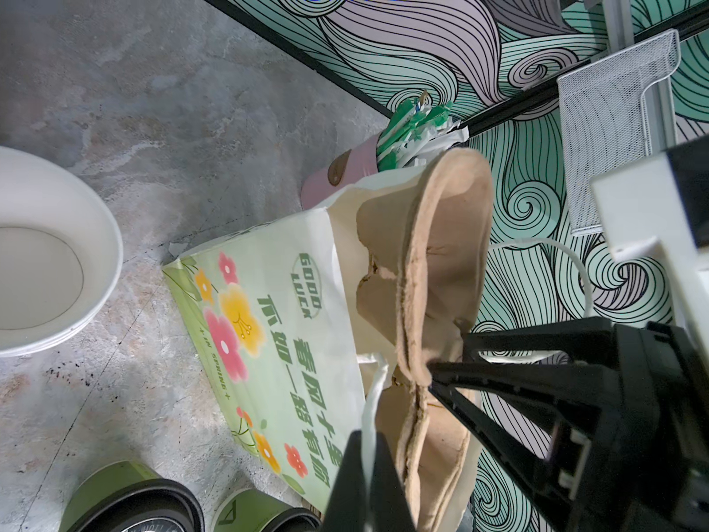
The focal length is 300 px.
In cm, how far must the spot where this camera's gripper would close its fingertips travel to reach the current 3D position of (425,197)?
8.2

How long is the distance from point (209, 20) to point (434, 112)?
0.313 meters

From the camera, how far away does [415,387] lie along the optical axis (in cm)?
14.6

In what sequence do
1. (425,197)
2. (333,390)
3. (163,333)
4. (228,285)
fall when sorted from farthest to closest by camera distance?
(163,333)
(228,285)
(333,390)
(425,197)

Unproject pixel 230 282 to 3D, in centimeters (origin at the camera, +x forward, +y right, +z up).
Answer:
(19.1, -7.9, -1.0)

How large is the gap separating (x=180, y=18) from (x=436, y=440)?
50.5 centimetres

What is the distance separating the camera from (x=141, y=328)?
1.002 feet

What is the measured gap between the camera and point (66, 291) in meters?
0.209

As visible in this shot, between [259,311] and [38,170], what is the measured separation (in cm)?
12.2

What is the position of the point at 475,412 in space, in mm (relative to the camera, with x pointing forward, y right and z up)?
(146, 61, -69)

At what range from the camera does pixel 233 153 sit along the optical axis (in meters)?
0.398

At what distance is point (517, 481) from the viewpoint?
0.127 meters

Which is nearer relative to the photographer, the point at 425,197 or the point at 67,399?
the point at 425,197

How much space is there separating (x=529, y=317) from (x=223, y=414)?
24.37 inches

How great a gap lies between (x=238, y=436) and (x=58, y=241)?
0.237 m

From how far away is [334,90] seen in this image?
21.51 inches

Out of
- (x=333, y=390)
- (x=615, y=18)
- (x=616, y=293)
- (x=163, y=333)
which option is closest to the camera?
(x=333, y=390)

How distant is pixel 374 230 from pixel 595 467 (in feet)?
0.390

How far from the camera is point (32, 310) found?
19.7 centimetres

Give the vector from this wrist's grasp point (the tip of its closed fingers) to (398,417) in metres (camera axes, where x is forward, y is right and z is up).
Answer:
(0.061, 0.022, -0.021)

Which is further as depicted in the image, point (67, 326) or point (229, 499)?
point (229, 499)

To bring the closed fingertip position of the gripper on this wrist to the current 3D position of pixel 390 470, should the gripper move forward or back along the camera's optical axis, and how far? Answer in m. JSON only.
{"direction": "back", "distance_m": 0.019}

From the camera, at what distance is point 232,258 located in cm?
17.9

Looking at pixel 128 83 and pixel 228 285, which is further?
pixel 128 83

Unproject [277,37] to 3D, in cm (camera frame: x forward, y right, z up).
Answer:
(49.3, -12.4, 34.3)

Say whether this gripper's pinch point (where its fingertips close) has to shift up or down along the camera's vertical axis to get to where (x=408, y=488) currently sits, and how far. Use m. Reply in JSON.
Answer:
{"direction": "down", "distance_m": 0.048}

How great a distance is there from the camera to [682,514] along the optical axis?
0.078 meters
